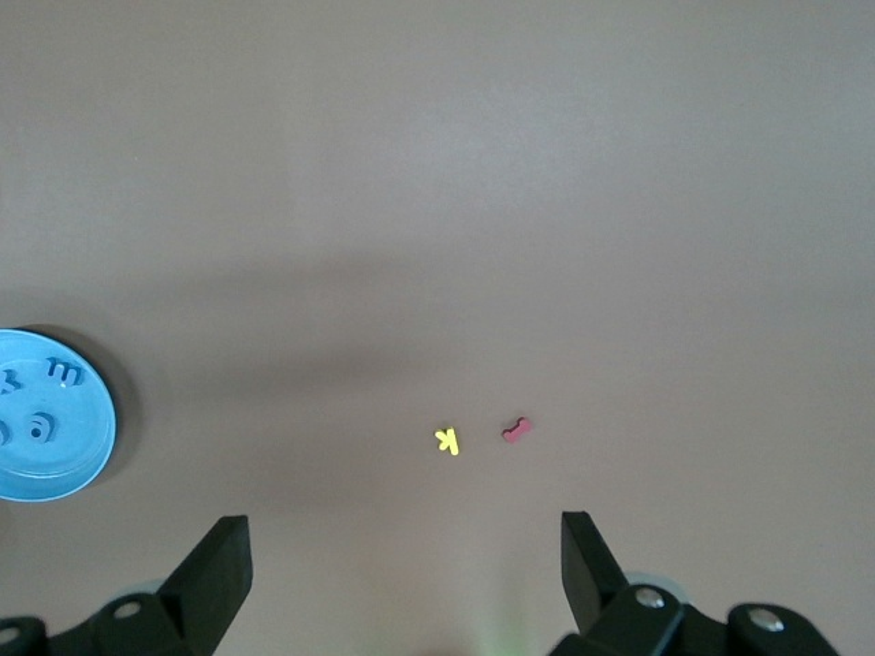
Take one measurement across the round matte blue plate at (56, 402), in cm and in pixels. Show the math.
Actual span ≈ 17.6 cm
Edges: (58, 342), (58, 498)
Apparent span = 498 - 342 = 156 px
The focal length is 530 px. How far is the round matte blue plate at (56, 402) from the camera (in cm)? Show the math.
Depth = focal length * actual span / apparent span = 530 * 17.6 / 156 = 59.8 cm
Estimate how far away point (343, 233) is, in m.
0.558
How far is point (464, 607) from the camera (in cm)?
67.9
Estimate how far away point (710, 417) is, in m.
0.630
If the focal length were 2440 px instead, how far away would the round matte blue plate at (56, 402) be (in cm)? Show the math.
Depth = focal length * actual span / apparent span = 2440 * 17.6 / 156 = 275.3 cm
